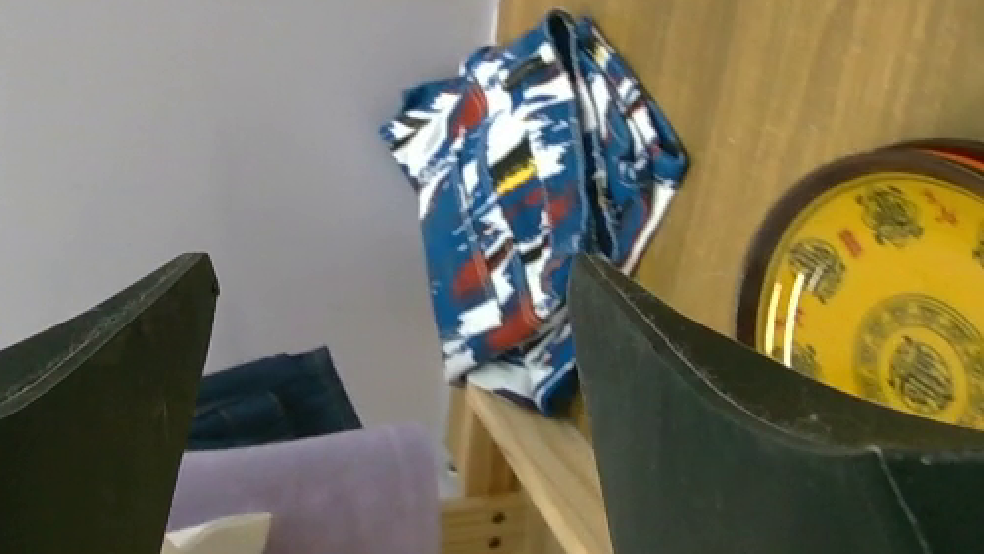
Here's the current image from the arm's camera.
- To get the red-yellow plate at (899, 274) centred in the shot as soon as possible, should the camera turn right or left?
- right
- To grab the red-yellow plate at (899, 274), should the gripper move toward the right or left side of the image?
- right
